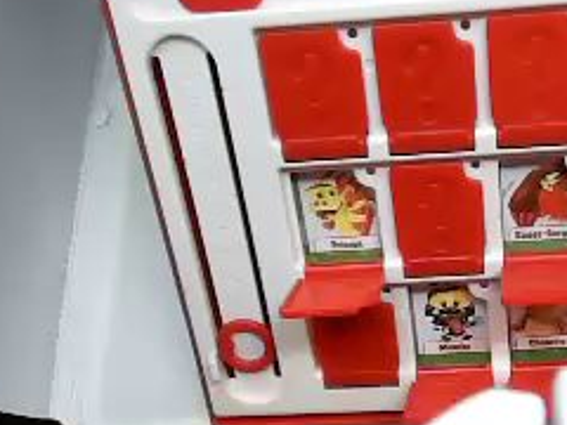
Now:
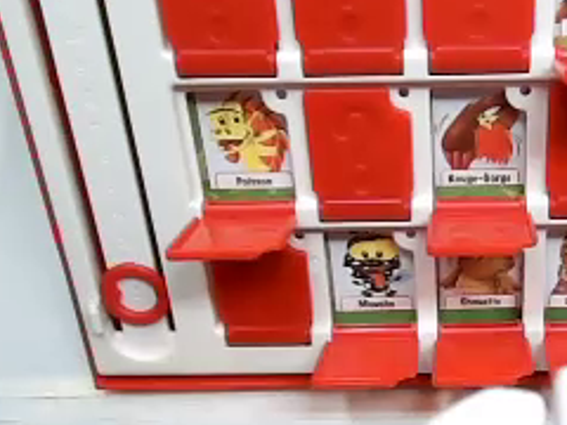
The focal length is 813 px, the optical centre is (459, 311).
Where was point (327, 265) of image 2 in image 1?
[410, 314]
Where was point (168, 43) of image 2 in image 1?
[276, 134]
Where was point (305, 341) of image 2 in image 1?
[394, 382]
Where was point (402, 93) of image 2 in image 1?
[474, 165]
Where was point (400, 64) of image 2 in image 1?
[472, 141]
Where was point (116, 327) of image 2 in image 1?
[230, 374]
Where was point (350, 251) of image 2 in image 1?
[430, 301]
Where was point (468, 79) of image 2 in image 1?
[532, 150]
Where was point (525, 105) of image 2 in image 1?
out of view
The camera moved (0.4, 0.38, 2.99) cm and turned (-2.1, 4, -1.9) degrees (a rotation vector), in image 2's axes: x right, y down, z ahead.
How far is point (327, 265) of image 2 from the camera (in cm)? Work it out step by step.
Match in image 1: (410, 314)
Lens distortion: small
With the camera's turn undone = (410, 314) rotated by (2.1, -4, 1.9) degrees = (353, 282)
Disparity in x = 353 - 327 = 26 px
Pixels from centre = 353 - 459 = -106 px
Depth = (focal length * move right - pixels from centre * move ahead) / disparity = (813 * 0.4 - (-106) * 2.99) / 26 = (325.2 - (-316.94)) / 26 = 642.14 / 26 = 24.7 cm
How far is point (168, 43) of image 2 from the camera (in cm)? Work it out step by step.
Match in image 1: (276, 134)
Lens distortion: small
With the camera's turn undone = (276, 134) rotated by (2.1, -4, 1.9) degrees = (220, 92)
Disparity in x = 220 - 168 = 52 px
Pixels from centre = 220 - 459 = -239 px
Depth = (focal length * move right - pixels from centre * move ahead) / disparity = (813 * 0.4 - (-239) * 2.99) / 52 = (325.2 - (-714.61)) / 52 = 1039.81 / 52 = 20.0 cm
